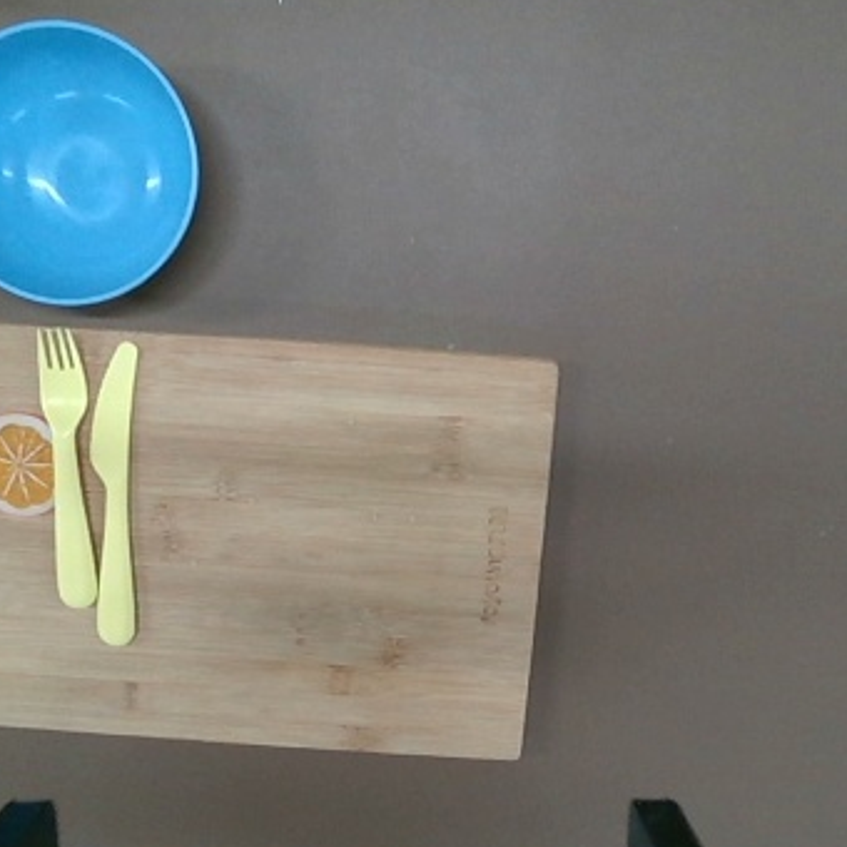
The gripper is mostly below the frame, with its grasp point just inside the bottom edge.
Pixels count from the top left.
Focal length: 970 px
Input: Across and up/down, how far is the cutting board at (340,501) from where the TCP is pointing?
Output: Slide 2.8 centimetres left and 0.4 centimetres up.
Input: Across and up/down, how far is the orange at (13,457) from where the TCP is pointing?
Output: Slide 20.8 centimetres left and 3.0 centimetres up.
